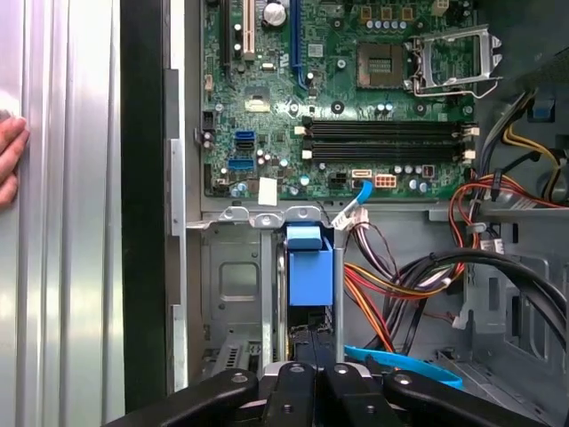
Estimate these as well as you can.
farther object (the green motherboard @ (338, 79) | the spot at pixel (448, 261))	The green motherboard @ (338, 79)
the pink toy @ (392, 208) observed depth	Can't see any pink toy
